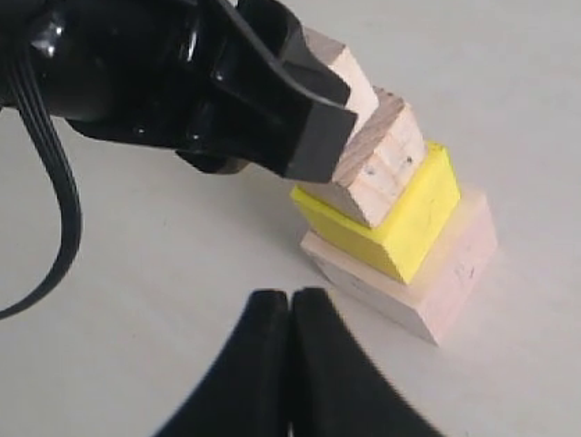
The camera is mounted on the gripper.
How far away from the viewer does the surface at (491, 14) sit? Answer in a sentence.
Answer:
Seen from the camera, the surface at (491, 14) lies at a depth of 53.7 cm.
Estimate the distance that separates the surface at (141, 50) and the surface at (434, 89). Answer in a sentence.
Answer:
The distance separating the surface at (141, 50) and the surface at (434, 89) is roughly 34.9 cm.
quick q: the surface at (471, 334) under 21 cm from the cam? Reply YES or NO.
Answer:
NO.
